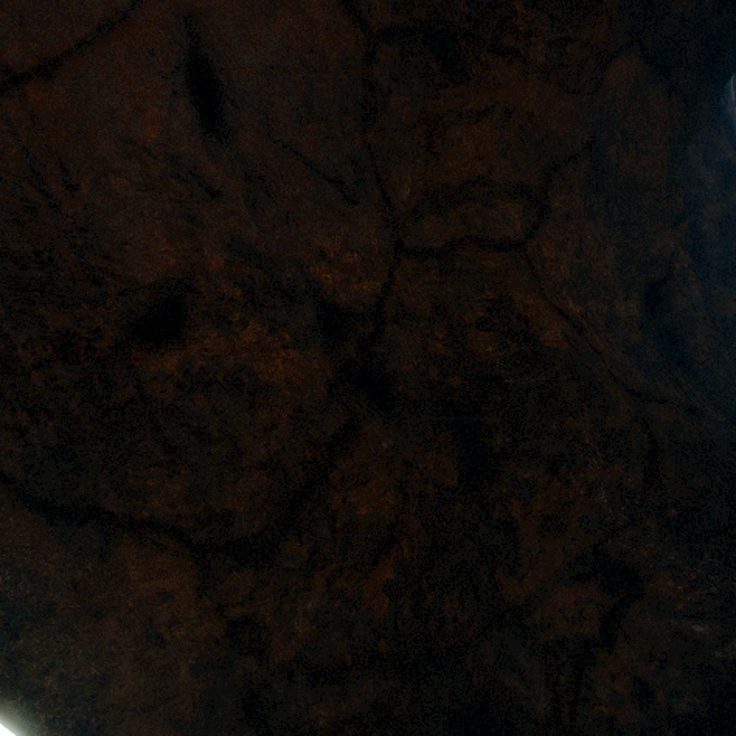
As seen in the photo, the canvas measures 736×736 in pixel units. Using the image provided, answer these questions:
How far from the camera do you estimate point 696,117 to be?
19.5 feet

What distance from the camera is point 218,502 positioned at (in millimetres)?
2080

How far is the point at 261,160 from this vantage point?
2448 millimetres

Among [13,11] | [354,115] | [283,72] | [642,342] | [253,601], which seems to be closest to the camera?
[13,11]

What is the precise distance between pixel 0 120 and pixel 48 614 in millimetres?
1776

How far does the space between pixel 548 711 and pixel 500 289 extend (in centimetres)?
238

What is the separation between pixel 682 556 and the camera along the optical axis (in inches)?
133

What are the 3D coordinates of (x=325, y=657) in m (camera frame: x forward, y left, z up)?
(2.17, 0.19, -1.19)

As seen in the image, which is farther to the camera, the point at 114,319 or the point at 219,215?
the point at 219,215

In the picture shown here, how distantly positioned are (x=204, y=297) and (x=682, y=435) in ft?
11.9

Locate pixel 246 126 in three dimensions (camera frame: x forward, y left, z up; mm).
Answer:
(2325, 610, 1206)

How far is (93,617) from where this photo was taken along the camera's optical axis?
5.95ft

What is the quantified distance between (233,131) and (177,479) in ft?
5.37

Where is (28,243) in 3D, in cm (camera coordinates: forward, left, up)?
(168, 125, 46)

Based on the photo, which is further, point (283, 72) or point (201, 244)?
point (283, 72)

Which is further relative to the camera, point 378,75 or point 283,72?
point 378,75

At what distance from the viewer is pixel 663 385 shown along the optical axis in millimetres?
5007

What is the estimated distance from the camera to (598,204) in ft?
15.7

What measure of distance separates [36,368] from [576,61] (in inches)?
151

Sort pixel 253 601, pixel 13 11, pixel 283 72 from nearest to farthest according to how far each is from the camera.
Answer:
pixel 13 11
pixel 253 601
pixel 283 72

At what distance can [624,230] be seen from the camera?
18.1 ft

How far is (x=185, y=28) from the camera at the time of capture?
77.7 inches

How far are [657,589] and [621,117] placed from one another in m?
4.20
